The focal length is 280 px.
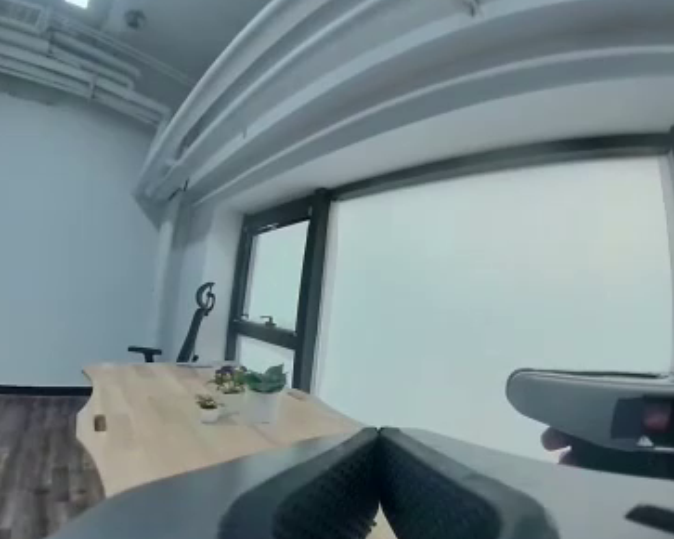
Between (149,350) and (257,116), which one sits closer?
(257,116)

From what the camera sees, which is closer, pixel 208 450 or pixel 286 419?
pixel 208 450

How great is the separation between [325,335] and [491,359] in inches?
35.45

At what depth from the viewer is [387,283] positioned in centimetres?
133.6

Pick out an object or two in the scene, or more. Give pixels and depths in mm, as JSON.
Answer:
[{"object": "table", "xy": [153, 404], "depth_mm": 774}]

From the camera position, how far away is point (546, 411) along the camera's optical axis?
0.107 meters

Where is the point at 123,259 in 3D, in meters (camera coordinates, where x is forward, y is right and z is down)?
(2.478, -2.109, -0.134)

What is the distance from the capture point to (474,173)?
1114 millimetres

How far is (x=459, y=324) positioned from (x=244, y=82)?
1536 mm

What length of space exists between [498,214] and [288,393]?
1126 millimetres

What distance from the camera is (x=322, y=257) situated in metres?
1.623

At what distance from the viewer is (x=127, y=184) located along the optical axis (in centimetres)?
251.4

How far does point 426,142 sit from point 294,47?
2.237ft

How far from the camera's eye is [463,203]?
1.133m

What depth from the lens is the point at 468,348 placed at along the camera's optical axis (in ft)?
3.283

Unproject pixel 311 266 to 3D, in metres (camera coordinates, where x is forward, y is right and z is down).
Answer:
(1.594, -0.148, -0.017)

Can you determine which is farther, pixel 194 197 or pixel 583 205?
pixel 194 197

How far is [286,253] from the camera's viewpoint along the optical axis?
192.6 centimetres
